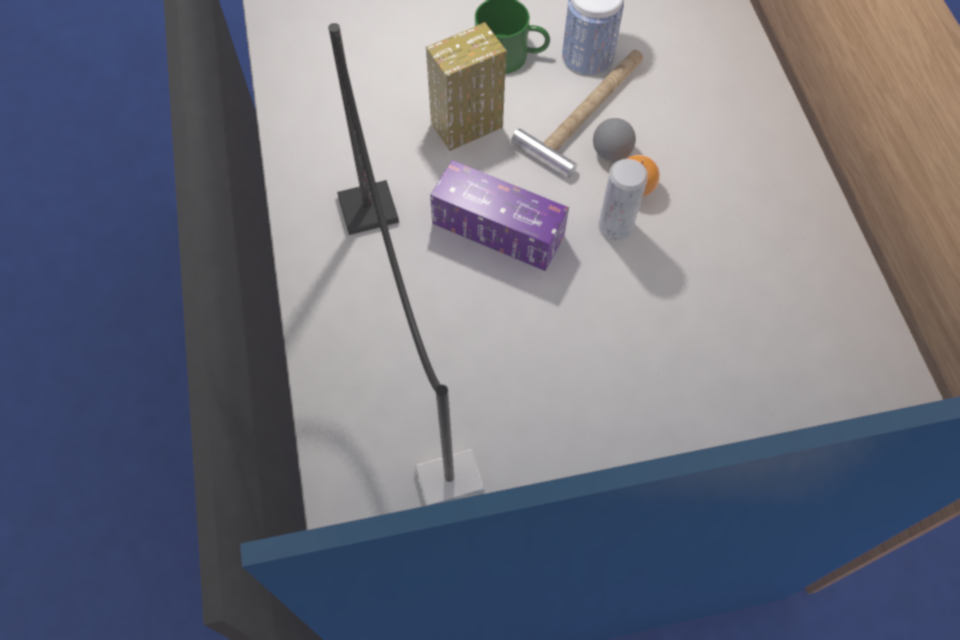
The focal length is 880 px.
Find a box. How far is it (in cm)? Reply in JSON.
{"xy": [498, 215], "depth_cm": 125.8}
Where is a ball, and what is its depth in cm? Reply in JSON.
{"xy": [614, 139], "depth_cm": 134.2}
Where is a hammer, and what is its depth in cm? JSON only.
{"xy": [575, 120], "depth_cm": 140.3}
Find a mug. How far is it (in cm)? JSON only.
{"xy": [510, 23], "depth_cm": 148.8}
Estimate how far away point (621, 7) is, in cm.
138.2
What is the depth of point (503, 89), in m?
1.34
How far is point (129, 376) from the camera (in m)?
2.18
